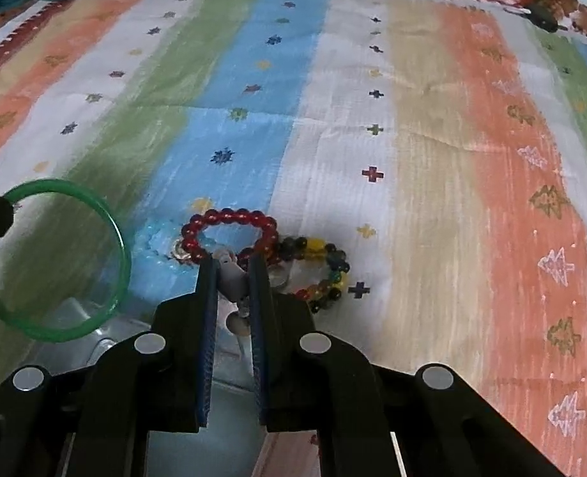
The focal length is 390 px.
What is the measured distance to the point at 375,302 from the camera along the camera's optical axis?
28.4 cm

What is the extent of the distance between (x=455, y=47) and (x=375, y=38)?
122mm

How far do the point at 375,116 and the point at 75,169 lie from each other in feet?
1.039

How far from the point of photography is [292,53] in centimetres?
46.7

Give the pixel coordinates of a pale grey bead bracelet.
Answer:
(230, 279)

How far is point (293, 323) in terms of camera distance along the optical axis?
0.304 feet

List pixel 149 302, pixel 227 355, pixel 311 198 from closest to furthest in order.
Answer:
pixel 227 355 < pixel 149 302 < pixel 311 198

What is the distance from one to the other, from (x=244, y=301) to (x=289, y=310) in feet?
0.097

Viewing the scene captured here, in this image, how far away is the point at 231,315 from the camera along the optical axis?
12.4 cm

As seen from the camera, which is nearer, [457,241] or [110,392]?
[110,392]

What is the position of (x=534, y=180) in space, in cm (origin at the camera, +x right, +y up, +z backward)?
(25.3, 4.8, -35.1)

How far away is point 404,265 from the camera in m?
0.301

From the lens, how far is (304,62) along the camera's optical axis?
17.96 inches

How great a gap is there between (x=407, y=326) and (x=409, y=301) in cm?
2.1

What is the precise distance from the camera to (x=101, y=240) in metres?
0.303

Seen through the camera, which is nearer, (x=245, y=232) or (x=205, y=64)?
(x=245, y=232)

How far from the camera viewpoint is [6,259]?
11.03 inches

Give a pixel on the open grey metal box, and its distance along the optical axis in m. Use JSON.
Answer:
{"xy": [202, 461], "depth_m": 0.217}

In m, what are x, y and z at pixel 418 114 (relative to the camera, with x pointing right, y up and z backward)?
(0.140, 0.129, -0.399)
